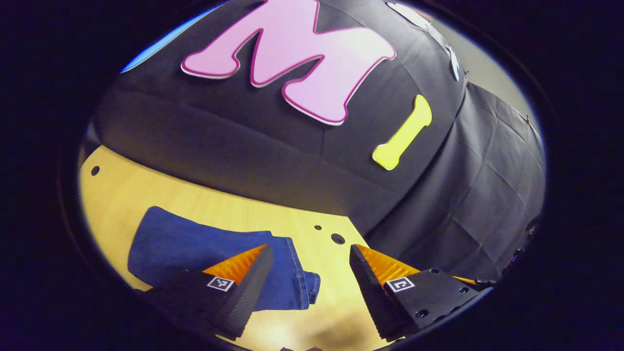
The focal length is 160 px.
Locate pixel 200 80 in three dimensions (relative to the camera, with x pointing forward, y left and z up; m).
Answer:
(0.168, 0.198, 0.198)

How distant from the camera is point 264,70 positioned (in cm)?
19.4

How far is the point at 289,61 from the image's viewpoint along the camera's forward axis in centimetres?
19.2

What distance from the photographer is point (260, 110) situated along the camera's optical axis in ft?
0.842

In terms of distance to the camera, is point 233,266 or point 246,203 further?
point 246,203

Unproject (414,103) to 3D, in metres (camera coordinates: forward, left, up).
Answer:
(0.317, -0.287, 0.239)

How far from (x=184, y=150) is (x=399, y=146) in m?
0.564

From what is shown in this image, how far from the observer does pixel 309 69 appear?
0.219m

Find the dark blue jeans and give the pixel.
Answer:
(195, 248)

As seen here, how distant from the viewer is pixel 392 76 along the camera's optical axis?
261mm

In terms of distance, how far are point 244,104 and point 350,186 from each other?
1.273 feet

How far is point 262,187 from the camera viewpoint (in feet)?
1.333

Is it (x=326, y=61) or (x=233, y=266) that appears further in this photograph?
(x=326, y=61)

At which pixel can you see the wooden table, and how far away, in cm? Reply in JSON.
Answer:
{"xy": [312, 243], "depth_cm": 43.1}

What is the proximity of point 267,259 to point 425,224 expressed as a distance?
665mm

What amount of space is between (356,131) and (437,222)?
1.790 ft

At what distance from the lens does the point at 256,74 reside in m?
0.195

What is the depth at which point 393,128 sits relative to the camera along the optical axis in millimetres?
359

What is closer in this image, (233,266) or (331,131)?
(233,266)
